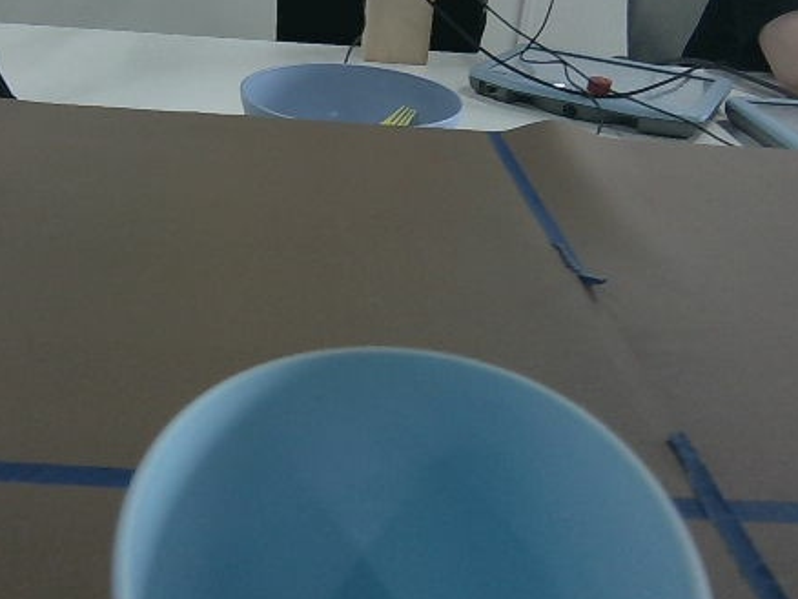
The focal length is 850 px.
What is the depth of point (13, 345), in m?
0.357
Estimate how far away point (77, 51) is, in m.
1.162
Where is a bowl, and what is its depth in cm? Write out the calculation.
Position in the image: (321, 90)
Edge pixels: (241, 86), (459, 99)
Span in pixels = √((459 - 241)² + (99 - 86)²) = 218 px
True span ≈ 19.6 cm
Distance from the camera = focal length × true span / span in pixels = 850 × 19.6 / 218 = 76.4 cm
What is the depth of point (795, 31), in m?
1.194
